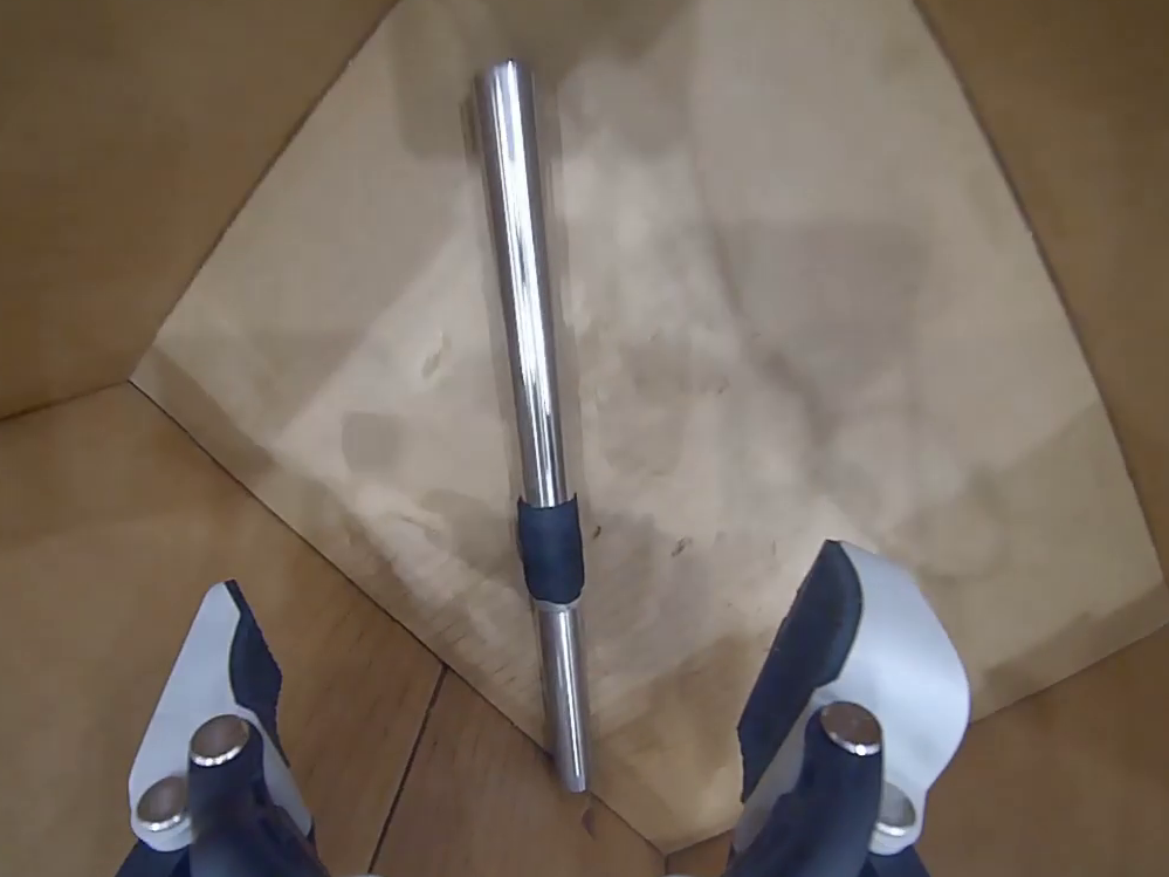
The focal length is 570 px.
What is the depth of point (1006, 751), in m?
0.19
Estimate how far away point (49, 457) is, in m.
0.14
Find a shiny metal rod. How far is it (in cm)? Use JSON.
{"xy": [516, 294], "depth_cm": 14.6}
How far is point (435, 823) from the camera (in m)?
0.17
